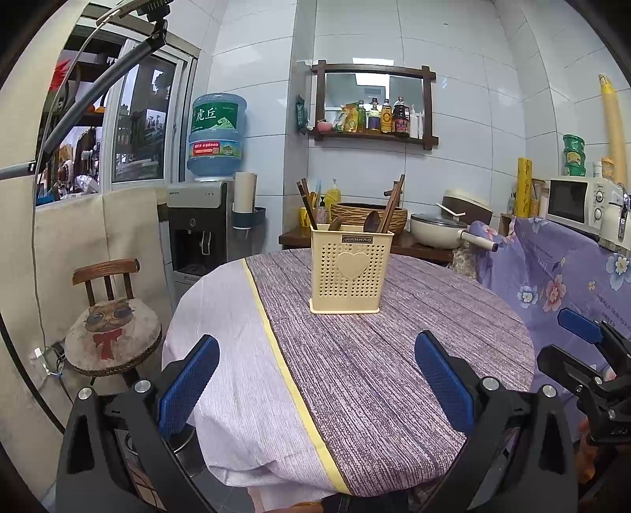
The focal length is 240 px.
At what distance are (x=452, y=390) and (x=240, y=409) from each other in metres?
0.23

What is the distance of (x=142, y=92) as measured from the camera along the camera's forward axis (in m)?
0.67

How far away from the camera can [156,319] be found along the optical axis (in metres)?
0.55

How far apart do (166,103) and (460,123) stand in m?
1.65

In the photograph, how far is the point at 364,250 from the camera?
1.320 ft

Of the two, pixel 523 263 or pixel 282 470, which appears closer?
pixel 282 470

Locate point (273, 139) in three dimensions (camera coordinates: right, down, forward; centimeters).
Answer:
(-20.2, -59.0, 101.7)

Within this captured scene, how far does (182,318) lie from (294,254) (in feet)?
1.51

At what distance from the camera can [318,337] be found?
0.37 m

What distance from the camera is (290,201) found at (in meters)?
1.18

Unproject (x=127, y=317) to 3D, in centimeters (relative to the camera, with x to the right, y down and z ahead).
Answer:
(-52.4, 14.6, 51.1)

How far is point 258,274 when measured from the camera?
1.968 ft

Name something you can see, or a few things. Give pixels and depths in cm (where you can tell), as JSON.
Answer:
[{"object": "wooden stool", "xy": [112, 335]}, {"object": "wall shelf", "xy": [375, 135], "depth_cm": 118.8}, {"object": "microwave", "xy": [580, 204]}, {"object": "round table", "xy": [414, 354]}, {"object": "water dispenser", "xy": [200, 233]}, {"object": "blue bottle", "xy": [216, 133], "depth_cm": 83.9}]

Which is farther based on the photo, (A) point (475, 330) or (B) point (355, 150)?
(B) point (355, 150)

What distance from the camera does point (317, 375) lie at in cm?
28.6

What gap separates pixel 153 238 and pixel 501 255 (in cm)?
153.3

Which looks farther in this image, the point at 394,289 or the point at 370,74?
the point at 370,74

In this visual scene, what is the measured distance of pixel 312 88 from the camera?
4.029 ft
